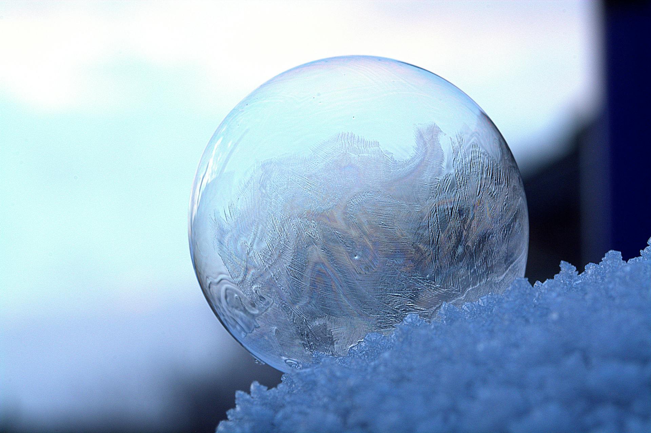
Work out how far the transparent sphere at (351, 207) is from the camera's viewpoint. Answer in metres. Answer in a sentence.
The transparent sphere at (351, 207) has a depth from the camera of 0.164 m.
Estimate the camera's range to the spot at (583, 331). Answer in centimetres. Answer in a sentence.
The depth of the spot at (583, 331) is 13.4 cm.
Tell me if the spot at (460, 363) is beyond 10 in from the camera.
no
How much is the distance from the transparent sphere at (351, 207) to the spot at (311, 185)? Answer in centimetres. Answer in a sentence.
The distance separating the transparent sphere at (351, 207) and the spot at (311, 185) is roughly 0.8 cm.
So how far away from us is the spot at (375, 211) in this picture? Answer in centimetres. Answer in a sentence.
The spot at (375, 211) has a depth from the camera of 16.4 cm.
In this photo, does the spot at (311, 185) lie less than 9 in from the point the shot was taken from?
yes
